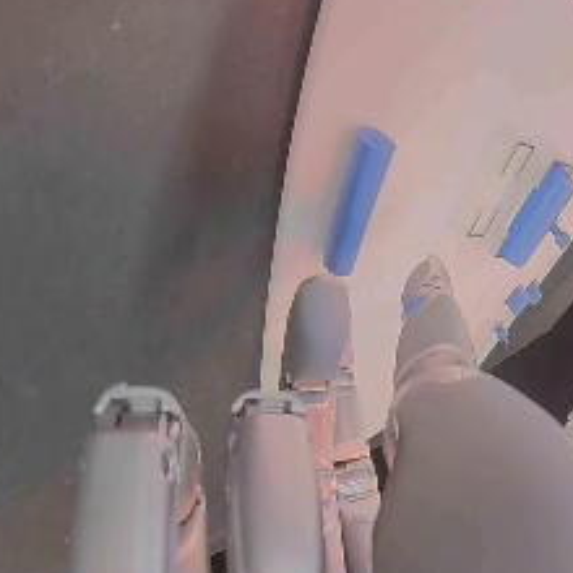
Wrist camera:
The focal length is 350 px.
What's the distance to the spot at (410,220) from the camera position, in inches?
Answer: Close to 6.9 inches.
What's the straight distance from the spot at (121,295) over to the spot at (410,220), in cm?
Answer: My estimate is 13.5 centimeters.
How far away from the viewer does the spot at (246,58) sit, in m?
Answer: About 0.103 meters from the camera.
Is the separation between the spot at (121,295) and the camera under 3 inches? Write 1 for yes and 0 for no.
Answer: 0
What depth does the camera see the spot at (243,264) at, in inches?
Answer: Roughly 6.0 inches from the viewpoint.
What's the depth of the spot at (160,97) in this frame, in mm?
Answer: Roughly 98 millimeters.
